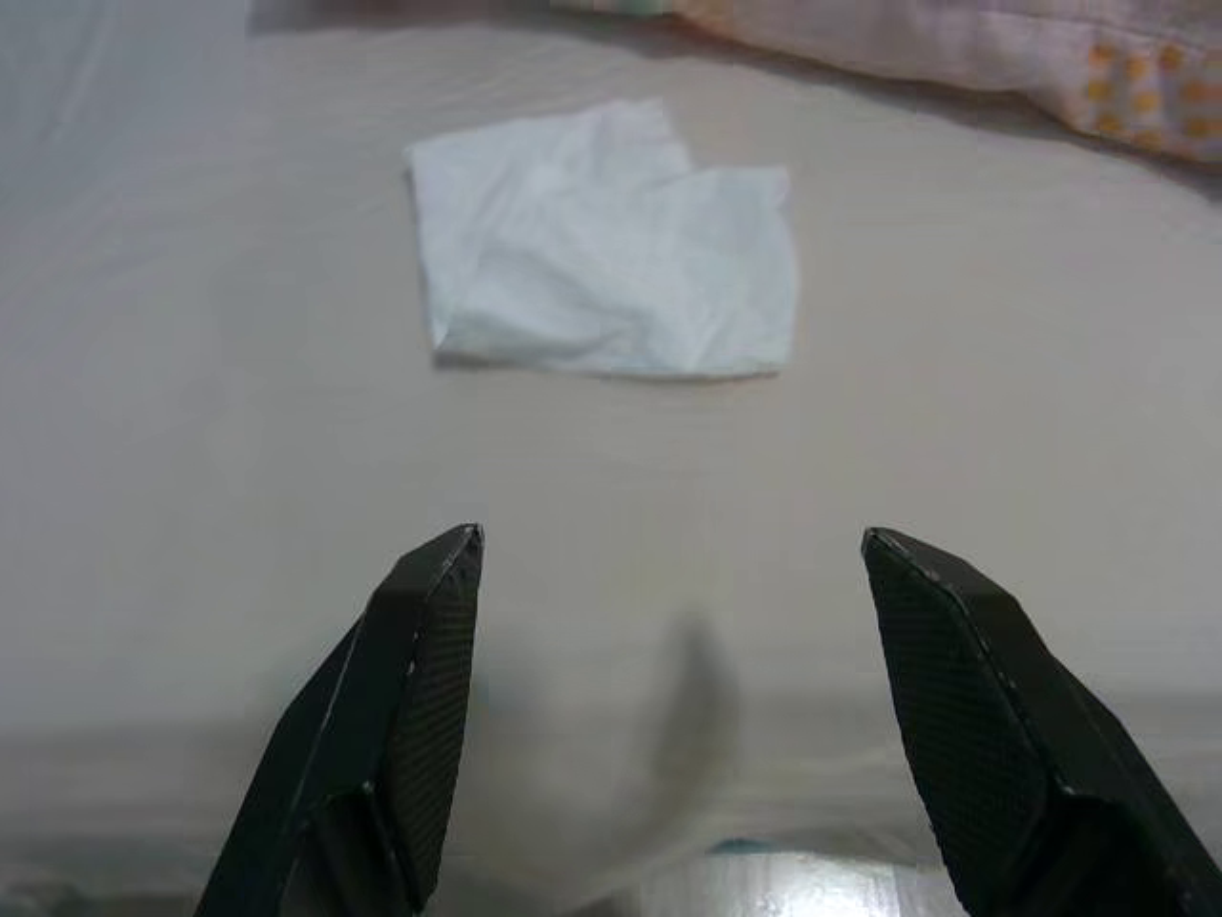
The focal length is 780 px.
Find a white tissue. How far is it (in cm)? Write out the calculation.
Pixel: (579, 249)
Edge pixels: (423, 262), (788, 228)
Size in pixels = sqrt((788 - 423)^2 + (262 - 228)^2) = 367 px
Real size: about 11.9 cm
Depth = focal length * real size / size in pixels = 780 * 11.9 / 367 = 25.3 cm
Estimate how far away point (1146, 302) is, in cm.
22.0
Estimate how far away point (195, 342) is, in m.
0.264
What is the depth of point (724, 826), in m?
0.191
